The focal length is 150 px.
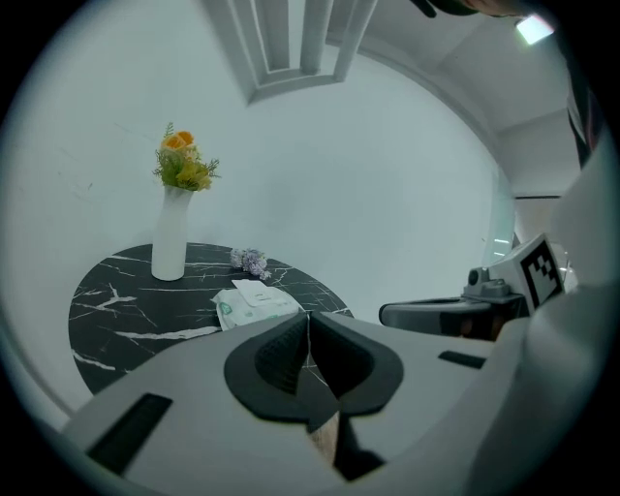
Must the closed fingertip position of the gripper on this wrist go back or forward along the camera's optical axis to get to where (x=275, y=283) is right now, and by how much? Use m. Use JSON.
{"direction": "forward", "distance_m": 0.413}

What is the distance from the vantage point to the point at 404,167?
790 mm

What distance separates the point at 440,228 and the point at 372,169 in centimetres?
68.2

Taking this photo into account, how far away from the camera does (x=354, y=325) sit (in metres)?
0.08

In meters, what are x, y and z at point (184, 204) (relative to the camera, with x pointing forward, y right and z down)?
(0.292, -0.312, -0.102)

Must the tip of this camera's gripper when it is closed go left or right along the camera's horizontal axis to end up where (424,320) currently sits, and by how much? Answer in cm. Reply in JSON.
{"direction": "right", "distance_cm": 9.1}

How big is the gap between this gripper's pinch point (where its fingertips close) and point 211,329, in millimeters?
247

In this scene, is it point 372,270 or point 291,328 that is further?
point 372,270

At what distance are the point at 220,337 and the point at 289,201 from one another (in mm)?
771

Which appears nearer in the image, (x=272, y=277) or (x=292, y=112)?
(x=272, y=277)

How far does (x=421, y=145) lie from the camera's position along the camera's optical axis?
0.78 metres

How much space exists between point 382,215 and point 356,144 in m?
0.46

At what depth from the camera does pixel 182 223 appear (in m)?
0.30

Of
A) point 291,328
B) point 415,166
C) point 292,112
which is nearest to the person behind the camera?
point 291,328

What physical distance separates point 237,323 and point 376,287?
2.834 feet

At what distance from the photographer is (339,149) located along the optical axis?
75.1 cm

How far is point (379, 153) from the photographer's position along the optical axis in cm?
76.7

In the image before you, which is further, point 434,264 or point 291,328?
point 434,264

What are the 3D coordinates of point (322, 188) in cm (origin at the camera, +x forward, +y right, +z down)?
(77.6, 7.0, -31.7)

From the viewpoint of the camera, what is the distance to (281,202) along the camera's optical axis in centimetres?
77.5

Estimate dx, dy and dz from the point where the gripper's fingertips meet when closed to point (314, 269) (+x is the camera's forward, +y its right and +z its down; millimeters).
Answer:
(718, 20, 86)

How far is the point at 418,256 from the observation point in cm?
87.4

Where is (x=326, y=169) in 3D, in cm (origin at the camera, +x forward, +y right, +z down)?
(76.3, 9.8, -43.2)

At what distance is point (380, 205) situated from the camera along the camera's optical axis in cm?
80.9

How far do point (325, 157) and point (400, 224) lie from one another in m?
0.62

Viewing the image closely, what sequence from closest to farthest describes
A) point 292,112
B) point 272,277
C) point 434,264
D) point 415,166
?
point 272,277, point 292,112, point 415,166, point 434,264
